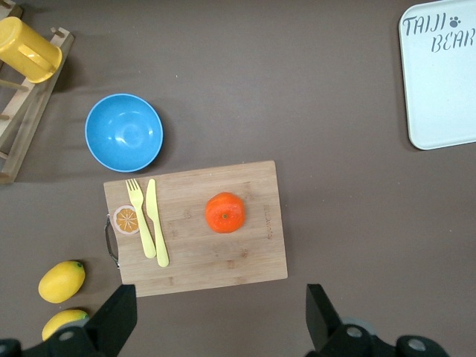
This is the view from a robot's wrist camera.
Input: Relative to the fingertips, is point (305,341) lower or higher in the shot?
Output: Point (305,341) is lower in the shot.
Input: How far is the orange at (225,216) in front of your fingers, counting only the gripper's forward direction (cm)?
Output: Approximately 33.1 centimeters.
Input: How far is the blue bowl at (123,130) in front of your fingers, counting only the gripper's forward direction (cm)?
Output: Approximately 37.9 centimeters.
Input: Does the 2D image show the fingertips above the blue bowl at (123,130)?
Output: Nope.
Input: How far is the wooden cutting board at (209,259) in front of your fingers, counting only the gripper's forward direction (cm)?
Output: Approximately 39.1 centimeters.
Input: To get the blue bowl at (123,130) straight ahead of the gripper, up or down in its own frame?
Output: Go up.
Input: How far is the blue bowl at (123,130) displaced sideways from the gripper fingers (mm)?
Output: I'd say 207 millimeters left.
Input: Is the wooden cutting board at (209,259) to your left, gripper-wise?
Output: yep
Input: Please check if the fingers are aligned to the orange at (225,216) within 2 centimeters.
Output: nope
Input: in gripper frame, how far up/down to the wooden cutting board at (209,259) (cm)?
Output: It's 12.6 centimeters down.
